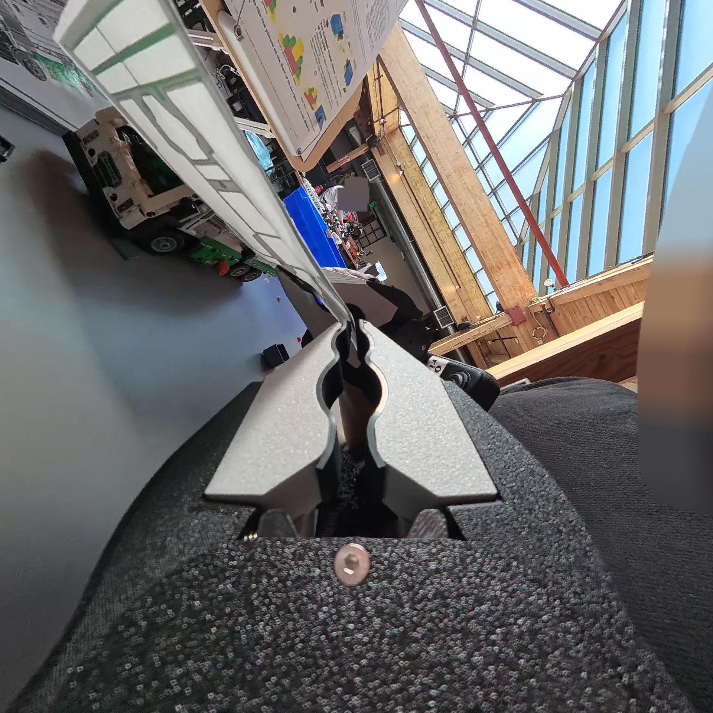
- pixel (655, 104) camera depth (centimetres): 408.0
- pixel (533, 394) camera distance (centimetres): 35.6
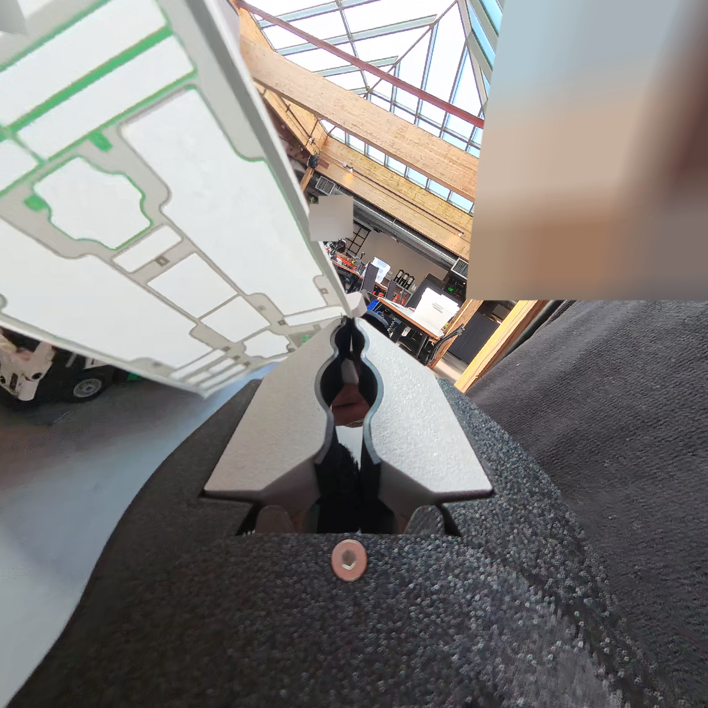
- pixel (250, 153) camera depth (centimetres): 9.0
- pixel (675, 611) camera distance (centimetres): 12.2
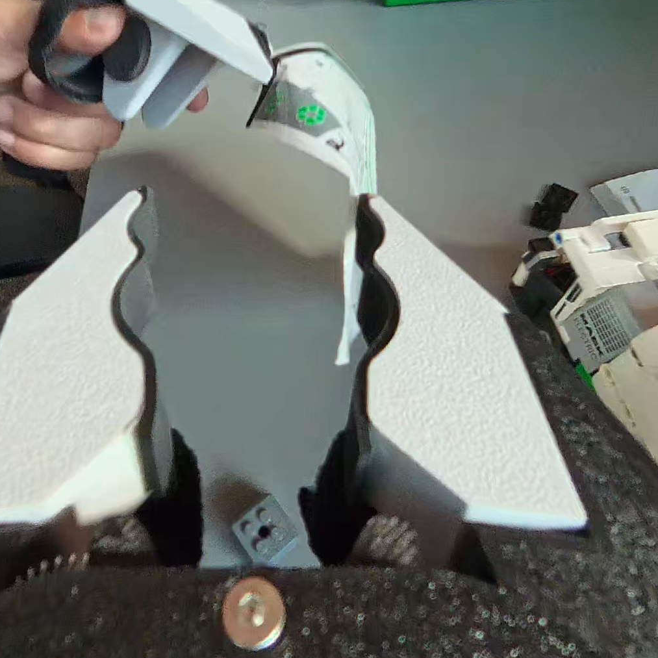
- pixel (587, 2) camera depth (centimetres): 41.9
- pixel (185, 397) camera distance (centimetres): 27.5
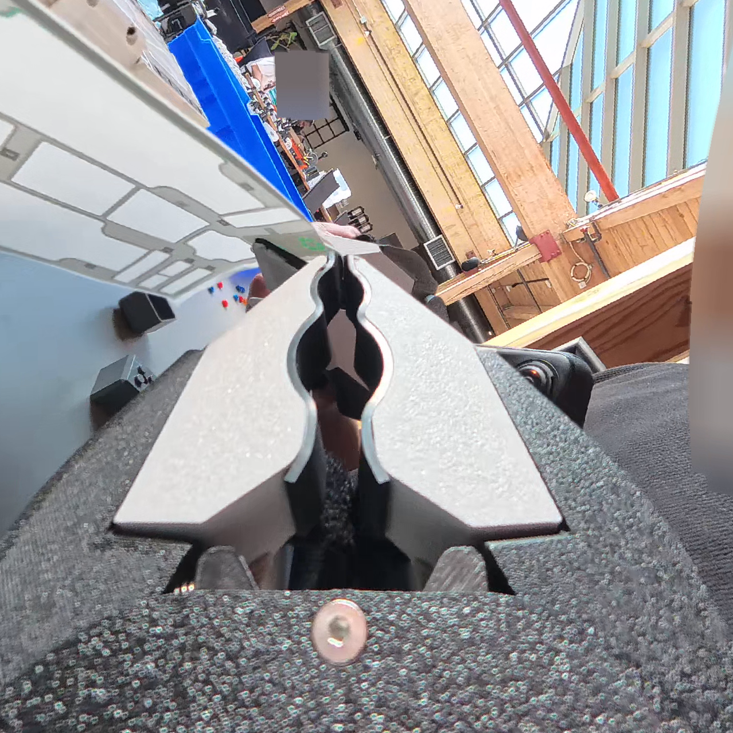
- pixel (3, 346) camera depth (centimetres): 17.9
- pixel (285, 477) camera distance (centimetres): 7.2
